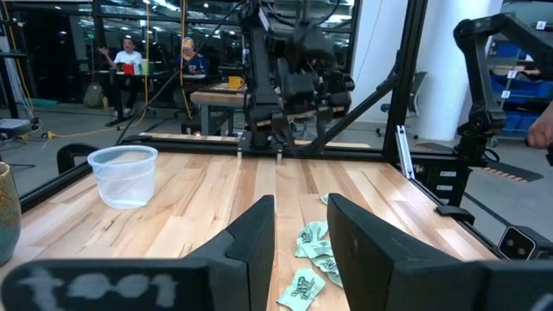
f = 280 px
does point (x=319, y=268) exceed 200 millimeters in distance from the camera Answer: Yes
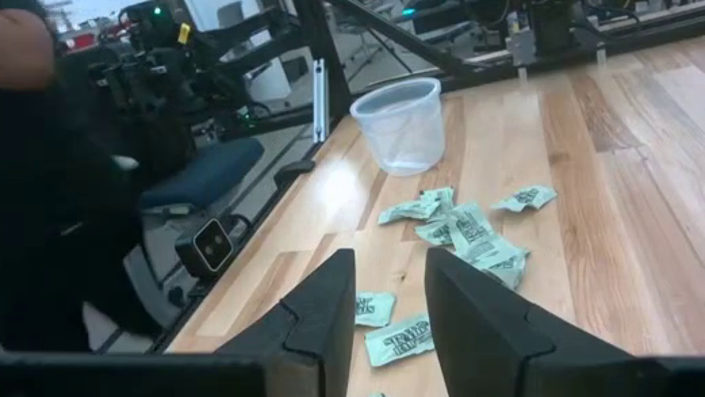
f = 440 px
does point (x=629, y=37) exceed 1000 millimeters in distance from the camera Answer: No
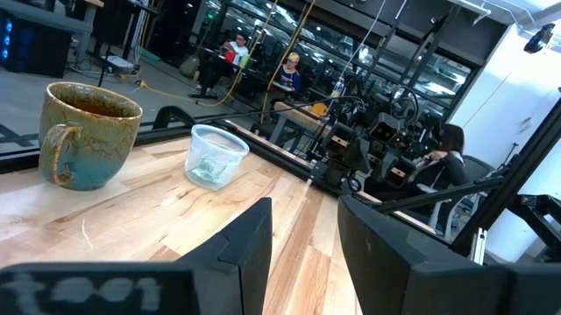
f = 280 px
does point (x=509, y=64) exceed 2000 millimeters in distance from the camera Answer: Yes
